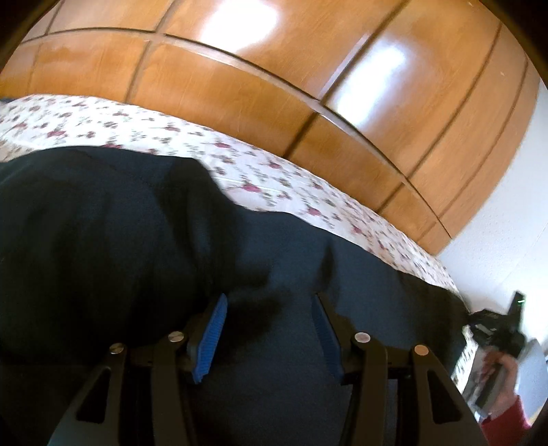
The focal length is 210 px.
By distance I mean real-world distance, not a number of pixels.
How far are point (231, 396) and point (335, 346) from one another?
0.207 feet

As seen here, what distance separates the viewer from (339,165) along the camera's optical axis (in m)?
0.503

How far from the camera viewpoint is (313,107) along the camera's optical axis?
1.282ft

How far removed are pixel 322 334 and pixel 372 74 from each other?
53.8cm

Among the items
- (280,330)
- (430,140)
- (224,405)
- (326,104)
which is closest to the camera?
(224,405)

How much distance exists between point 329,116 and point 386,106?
0.169 metres

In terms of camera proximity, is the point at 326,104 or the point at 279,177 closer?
the point at 279,177

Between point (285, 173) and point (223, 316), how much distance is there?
1.003 feet

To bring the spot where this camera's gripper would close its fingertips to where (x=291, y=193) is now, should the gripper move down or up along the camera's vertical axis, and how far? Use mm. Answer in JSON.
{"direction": "up", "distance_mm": 105}

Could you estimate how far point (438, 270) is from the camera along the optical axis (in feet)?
2.362

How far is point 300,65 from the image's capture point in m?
0.318

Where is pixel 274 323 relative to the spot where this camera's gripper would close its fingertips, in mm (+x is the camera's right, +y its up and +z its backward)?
(4, -19, 2)

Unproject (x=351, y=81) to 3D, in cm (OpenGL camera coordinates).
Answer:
(18.7, 35.7, -34.7)

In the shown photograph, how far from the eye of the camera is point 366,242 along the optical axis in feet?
1.136

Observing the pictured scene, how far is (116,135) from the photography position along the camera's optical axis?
195 millimetres

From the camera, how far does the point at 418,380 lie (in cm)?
4.7

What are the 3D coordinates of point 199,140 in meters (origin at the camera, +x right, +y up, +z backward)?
(-0.110, 0.156, -0.293)

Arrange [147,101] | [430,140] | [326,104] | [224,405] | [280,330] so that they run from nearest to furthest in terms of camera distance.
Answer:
[224,405]
[280,330]
[147,101]
[326,104]
[430,140]

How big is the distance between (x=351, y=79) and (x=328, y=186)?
0.889 ft

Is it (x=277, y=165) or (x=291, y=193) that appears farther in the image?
(x=277, y=165)

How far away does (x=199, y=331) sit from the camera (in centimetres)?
8.1

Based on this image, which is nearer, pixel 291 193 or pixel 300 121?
pixel 291 193

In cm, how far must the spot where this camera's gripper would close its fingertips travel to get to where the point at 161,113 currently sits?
38.5

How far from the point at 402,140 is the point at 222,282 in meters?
0.610

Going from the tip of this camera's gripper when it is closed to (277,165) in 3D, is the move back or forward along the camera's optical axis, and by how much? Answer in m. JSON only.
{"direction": "forward", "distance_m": 0.242}

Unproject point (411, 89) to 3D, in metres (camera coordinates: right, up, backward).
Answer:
(0.377, 0.395, -0.348)

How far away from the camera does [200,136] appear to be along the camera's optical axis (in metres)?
0.304
